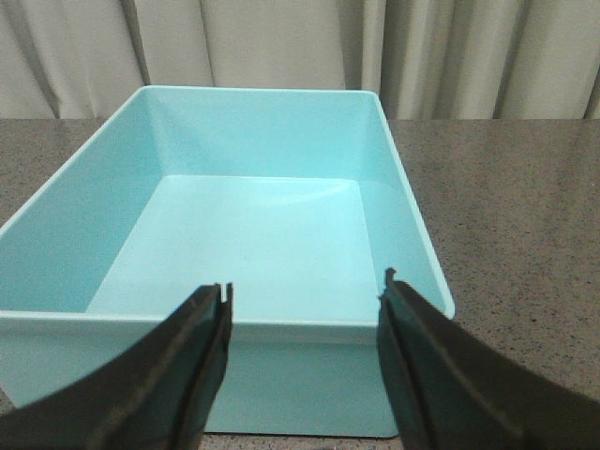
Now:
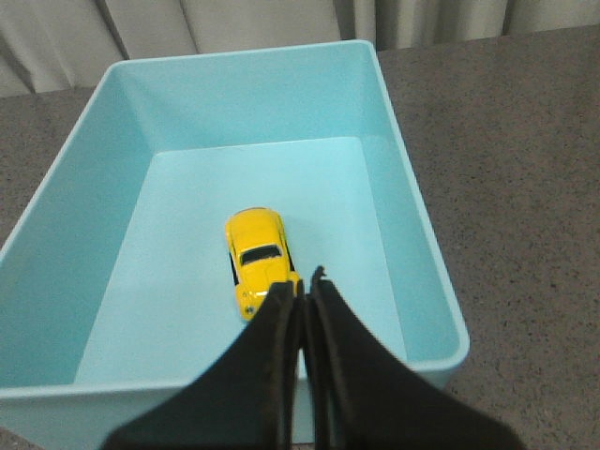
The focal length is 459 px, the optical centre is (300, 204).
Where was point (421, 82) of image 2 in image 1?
[417, 145]
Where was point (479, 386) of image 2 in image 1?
hidden
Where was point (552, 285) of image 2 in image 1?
[531, 319]
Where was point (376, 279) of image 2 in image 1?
[364, 298]
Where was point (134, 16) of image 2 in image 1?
[165, 59]
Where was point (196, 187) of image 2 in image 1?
[200, 207]
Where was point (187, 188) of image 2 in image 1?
[192, 207]
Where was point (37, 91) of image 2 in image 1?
[62, 117]
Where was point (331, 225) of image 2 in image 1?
[325, 249]
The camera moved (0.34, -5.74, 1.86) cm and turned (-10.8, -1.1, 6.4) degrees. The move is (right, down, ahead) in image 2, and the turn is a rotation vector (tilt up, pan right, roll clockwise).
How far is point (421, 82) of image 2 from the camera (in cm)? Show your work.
In image 1: (417, 145)
Lens distortion: small
With the camera's turn undone = (417, 145) rotated by (10.8, 1.1, -6.4) degrees = (419, 39)
Parallax in y = 39 - 82 = -43 px
Pixels from centre = 39 - 204 = -165 px
Depth = (focal length * move down - pixels from centre * move ahead) / parallax = (459 * (-5.74) - (-165) * 1.86) / (-43) = (-2634.66 - (-306.9)) / (-43) = -2327.76 / (-43) = 54.1 cm
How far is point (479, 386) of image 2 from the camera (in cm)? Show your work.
In image 1: hidden, so can't triangulate
Depth by eye ~ 28.2 cm
